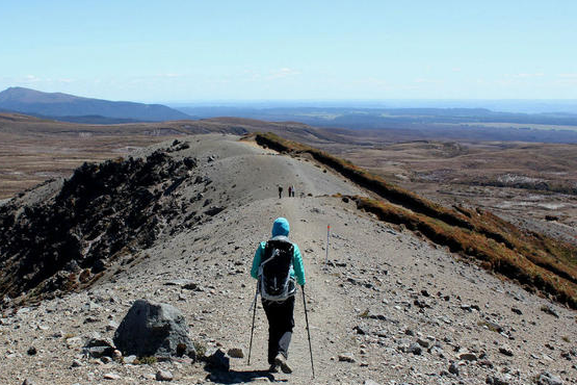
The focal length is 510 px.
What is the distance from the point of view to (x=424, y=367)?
1068cm

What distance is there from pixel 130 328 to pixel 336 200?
2320 centimetres

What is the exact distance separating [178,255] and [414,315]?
40.2 feet

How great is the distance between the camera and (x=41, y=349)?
9674 millimetres

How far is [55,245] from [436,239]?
88.9 ft

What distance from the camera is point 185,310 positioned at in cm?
1249

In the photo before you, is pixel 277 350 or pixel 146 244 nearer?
pixel 277 350

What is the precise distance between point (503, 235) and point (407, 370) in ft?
110

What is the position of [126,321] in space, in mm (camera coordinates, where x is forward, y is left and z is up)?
(9772, 3228, -2557)

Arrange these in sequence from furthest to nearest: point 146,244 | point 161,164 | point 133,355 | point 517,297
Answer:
point 161,164
point 146,244
point 517,297
point 133,355

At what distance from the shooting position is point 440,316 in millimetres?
15327

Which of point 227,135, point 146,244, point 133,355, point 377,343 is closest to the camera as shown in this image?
point 133,355

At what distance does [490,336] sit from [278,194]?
63.3 feet

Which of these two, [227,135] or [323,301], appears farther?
[227,135]

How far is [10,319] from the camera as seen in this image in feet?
40.8

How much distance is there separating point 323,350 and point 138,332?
13.3 ft

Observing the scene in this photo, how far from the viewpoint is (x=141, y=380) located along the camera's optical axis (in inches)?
327

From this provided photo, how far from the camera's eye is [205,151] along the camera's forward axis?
45451 mm

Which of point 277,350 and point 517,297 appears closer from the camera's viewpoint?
point 277,350

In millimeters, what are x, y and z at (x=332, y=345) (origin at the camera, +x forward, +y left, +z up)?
(11466, -947, -3426)

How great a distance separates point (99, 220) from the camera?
127 ft

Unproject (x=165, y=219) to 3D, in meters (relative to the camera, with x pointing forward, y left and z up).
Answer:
(33.81, 8.29, -1.79)

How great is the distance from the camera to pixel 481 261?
27.6m
